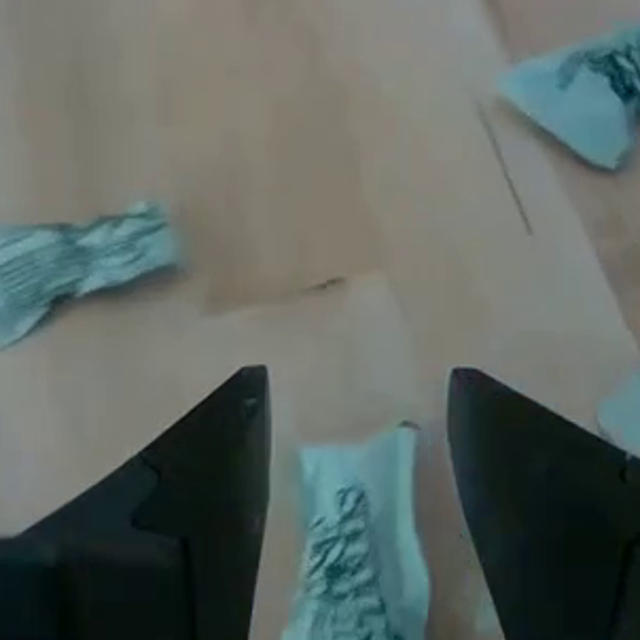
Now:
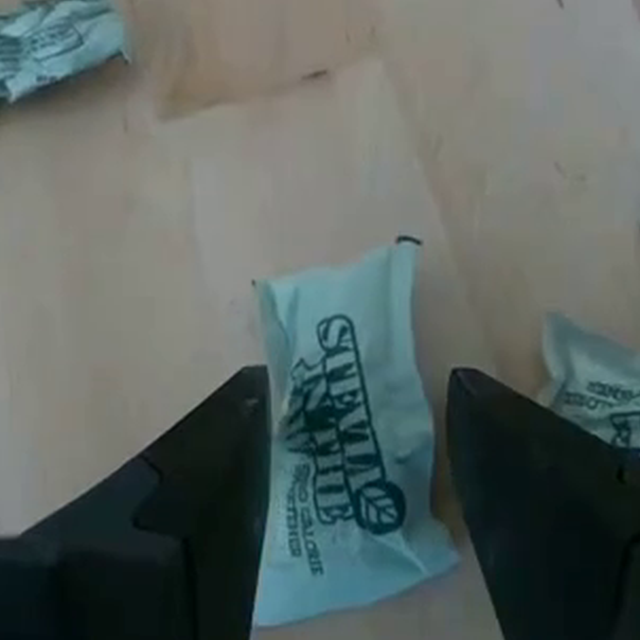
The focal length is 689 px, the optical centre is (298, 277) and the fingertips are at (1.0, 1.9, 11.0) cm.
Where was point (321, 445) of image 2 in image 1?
[337, 595]
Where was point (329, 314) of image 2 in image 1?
[346, 485]
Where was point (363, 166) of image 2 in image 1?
[369, 362]
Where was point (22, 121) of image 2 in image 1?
[89, 311]
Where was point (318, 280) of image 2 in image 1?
[337, 454]
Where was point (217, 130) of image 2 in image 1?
[250, 325]
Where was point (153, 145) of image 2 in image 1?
[196, 335]
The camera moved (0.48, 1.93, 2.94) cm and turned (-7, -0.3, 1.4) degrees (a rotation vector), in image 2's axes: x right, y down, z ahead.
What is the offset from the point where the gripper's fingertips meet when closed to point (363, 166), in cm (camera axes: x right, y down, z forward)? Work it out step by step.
Match in image 1: (369, 362)
Lens distortion: small
With the camera's turn undone = (369, 362) rotated by (7, 0.3, -1.4) degrees = (373, 276)
Shift in y = 276 − 166 = 110 px
Pixels from centre = 276 − 277 = -1 px
Depth = (focal length × move down − pixels from centre × move ahead) / shift = (689 × 1.93 − (-1) × 2.94) / 110 = (1329.77 − (-2.94)) / 110 = 1332.71 / 110 = 12.1 cm
Right of the camera = (x − centre x) × depth / focal length = (363 − 298) × 12.1 / 689 = 1.1 cm
Down from the camera = (y − centre y) × depth / focal length = (166 − 277) × 12.1 / 689 = -1.9 cm
From the fingertips = (right, down, depth) − fingertips = (1.1, -1.9, 12.1) − (1.0, 1.9, 11.0) = (0.1, -3.8, 1.1) cm
If I closed now, would that point be between the fingertips? no
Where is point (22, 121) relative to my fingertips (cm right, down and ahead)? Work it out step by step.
Match in image 1: (89, 311)
Lens distortion: small
With the camera's turn undone = (89, 311) rotated by (7, 0.3, -1.4) degrees = (93, 232)
Shift in y = 232 − 121 = 111 px
Pixels from centre = 232 − 277 = -45 px
Depth = (focal length × move down − pixels from centre × move ahead) / shift = (689 × 1.93 − (-45) × 2.94) / 111 = (1329.77 − (-132.3)) / 111 = 1462.07 / 111 = 13.2 cm
Right of the camera = (x − centre x) × depth / focal length = (22 − 298) × 13.2 / 689 = -5.3 cm
Down from the camera = (y − centre y) × depth / focal length = (121 − 277) × 13.2 / 689 = -3.0 cm
From the fingertips = (right, down, depth) − fingertips = (-5.3, -3.0, 13.2) − (1.0, 1.9, 11.0) = (-6.3, -4.9, 2.2) cm
If I closed now, would that point be between the fingertips? no
